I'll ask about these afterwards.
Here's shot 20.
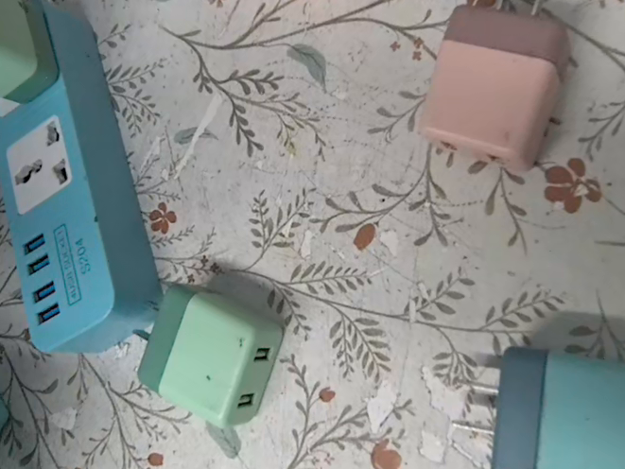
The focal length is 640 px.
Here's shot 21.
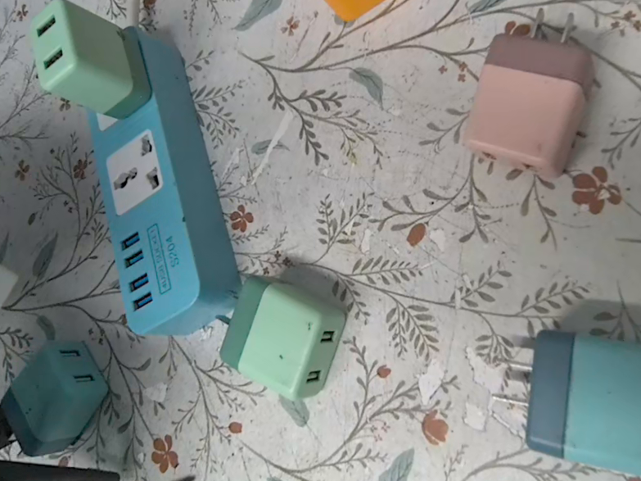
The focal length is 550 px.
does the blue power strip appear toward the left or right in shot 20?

left

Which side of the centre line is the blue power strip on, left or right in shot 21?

left

